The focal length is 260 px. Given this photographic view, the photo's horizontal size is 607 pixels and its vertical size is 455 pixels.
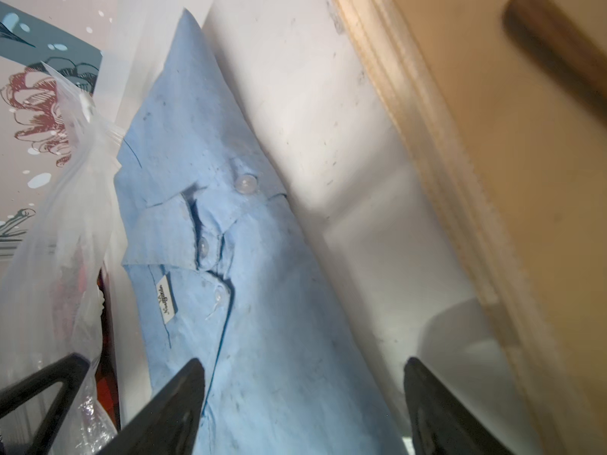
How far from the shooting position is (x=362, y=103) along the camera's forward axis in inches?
4.60

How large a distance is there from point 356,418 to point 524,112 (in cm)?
11.5

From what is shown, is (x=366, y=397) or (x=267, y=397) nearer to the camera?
(x=366, y=397)

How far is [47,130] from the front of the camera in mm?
518

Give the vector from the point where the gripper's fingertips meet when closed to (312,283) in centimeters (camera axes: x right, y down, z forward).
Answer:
(0.5, -2.5, 2.6)

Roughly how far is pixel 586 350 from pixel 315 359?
0.09 metres

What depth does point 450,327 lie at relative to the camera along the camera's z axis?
0.10 metres

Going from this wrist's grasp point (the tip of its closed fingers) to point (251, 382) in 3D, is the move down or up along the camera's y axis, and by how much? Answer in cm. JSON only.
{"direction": "down", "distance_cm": 2.7}

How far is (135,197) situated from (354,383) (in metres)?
0.23

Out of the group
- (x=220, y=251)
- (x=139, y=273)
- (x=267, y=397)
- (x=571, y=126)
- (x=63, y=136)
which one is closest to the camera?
(x=571, y=126)

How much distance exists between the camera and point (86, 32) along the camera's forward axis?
0.42m

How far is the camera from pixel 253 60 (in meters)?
0.16

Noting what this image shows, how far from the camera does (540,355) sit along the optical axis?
8.1cm

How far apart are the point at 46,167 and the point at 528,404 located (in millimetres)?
847

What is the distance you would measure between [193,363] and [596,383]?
0.395 ft

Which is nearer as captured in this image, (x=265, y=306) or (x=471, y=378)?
(x=471, y=378)

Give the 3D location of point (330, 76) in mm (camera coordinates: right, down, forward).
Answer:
(13, -70, 126)

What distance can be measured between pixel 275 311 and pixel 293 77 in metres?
0.12

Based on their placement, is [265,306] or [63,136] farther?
[63,136]

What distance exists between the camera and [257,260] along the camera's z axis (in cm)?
13.4

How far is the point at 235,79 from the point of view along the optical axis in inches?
6.86

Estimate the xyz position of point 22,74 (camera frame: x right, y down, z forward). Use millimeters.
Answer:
(-488, -248, 434)

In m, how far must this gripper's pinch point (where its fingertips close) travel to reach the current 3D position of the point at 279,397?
0.04

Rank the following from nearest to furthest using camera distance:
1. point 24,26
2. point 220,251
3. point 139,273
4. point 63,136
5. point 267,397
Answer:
point 267,397 < point 220,251 < point 139,273 < point 24,26 < point 63,136

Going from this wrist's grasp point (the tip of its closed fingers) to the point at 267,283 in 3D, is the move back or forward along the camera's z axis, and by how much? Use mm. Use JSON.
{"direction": "forward", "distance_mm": 35}

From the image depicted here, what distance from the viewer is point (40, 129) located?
512 millimetres

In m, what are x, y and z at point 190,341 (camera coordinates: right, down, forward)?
(-0.077, 0.073, 0.174)
